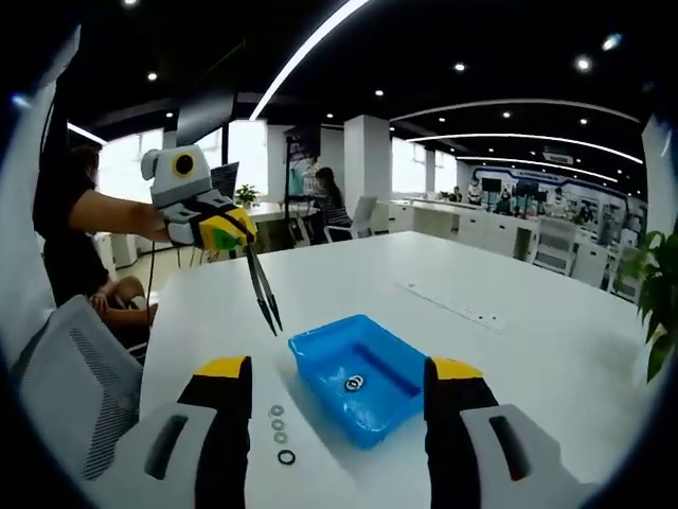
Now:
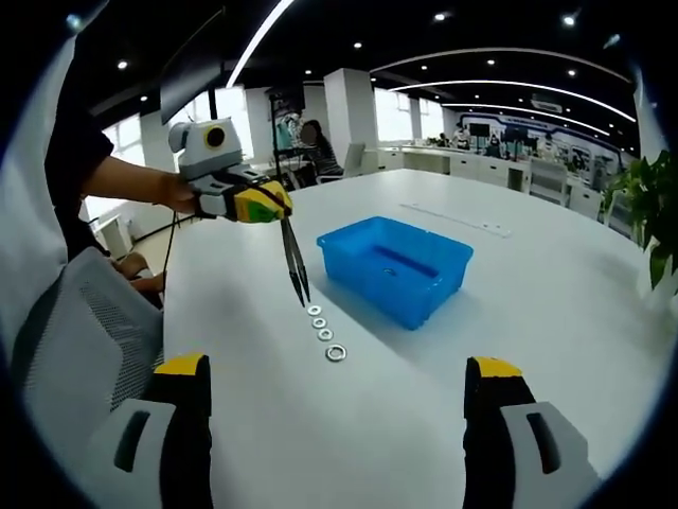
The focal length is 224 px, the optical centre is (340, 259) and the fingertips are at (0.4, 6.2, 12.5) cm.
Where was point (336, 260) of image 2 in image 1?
[304, 366]
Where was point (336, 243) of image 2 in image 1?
[309, 345]
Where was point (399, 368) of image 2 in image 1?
[345, 486]
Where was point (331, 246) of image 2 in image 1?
[302, 350]
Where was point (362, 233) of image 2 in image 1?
[342, 333]
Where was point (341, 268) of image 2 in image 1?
[309, 375]
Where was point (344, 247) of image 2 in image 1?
[318, 350]
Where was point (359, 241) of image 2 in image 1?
[337, 340]
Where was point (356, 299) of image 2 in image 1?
[319, 406]
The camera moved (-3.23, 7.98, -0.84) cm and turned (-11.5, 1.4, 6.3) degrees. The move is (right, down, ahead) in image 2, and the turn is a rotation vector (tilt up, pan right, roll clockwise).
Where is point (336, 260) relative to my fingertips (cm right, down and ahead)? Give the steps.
Same point in image 1: (304, 366)
Lens distortion: too large to triangulate
Estimated depth ≈ 27.3 cm
Right of the camera = (x − centre x) × depth / focal length = (336 − 340) × 27.3 / 224 = -0.5 cm
Down from the camera = (y − centre y) × depth / focal length = (260 − 259) × 27.3 / 224 = 0.1 cm
From the fingertips = (right, down, depth) − fingertips = (-0.5, 0.1, 27.3) − (0.4, 6.2, 12.5) = (-0.9, -6.1, 14.8) cm
If I closed now, would that point be between the fingertips? no
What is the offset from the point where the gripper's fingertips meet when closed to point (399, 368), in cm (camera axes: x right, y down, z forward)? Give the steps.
Same point in image 1: (345, 486)
Lens distortion: large, but it mostly cancels out here
Corrected for the turn = (345, 486) rotated by (11.5, -1.4, -6.3) degrees = (358, 408)
Parallax in x = 358 − 399 = -41 px
Pixels from centre = 358 − 340 = 18 px
Depth = (focal length × move right − pixels from centre × move ahead) / parallax = (224 × (-3.23) − 18 × (-0.84)) / (-41) = (-723.52 − (-15.12)) / (-41) = -708.4 / (-41) = 17.3 cm
Right of the camera ≈ 5.2 cm
Down from the camera ≈ 9.4 cm
From the fingertips = (right, down, depth) − fingertips = (5.2, 9.4, 17.3) − (0.4, 6.2, 12.5) = (4.8, 3.2, 4.8) cm
If I closed now, would that point be between the fingertips? no
